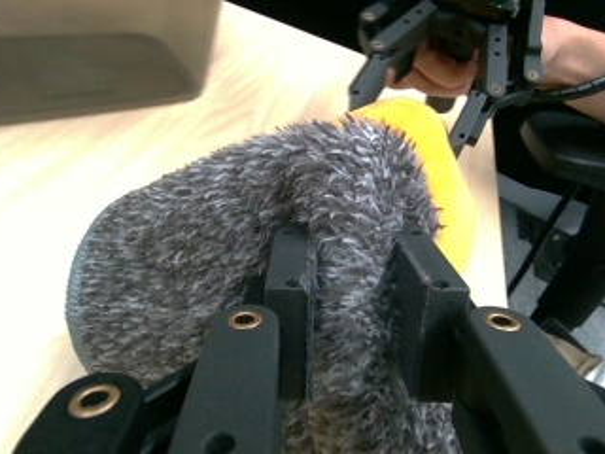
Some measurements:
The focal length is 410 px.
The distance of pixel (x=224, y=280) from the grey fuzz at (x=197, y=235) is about 1.6 cm.
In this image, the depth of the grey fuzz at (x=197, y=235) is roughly 12.0 cm.
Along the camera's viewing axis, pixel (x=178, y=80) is 33.2 cm out.
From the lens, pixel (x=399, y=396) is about 8.8 cm away.
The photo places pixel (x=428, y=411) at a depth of 8.9 cm.
